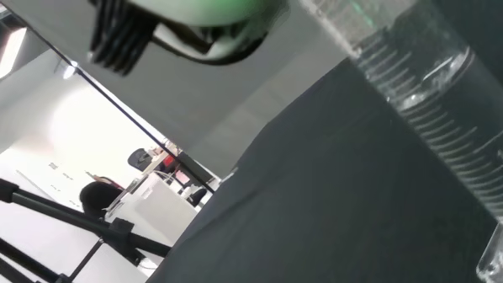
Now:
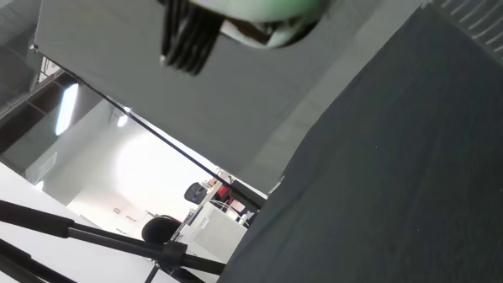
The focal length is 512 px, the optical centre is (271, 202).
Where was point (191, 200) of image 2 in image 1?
[134, 165]
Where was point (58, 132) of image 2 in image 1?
[1, 75]
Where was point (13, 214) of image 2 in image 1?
out of view
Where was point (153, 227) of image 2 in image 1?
[92, 192]
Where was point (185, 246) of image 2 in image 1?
[131, 225]
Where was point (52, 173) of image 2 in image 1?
out of view
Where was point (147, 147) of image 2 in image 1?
[93, 105]
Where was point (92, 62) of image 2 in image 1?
[47, 13]
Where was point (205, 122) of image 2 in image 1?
[160, 92]
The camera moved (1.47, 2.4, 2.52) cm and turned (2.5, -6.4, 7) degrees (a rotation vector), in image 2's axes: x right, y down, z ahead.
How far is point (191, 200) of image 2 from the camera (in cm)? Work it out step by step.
Match in image 1: (134, 165)
Lens distortion: small
With the camera's turn undone = (134, 165) rotated by (-2.5, 6.4, -7) degrees = (192, 201)
Shift in x = 192 − 191 = 1 px, too small to triangulate
Depth ≈ 733.5 cm
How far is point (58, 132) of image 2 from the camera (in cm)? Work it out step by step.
Match in image 1: (1, 75)
Lens distortion: small
With the camera's turn undone = (1, 75) rotated by (-2.5, 6.4, -7) degrees = (61, 133)
Shift in x = 61 − 58 = 3 px, too small to triangulate
Depth ≈ 738.8 cm
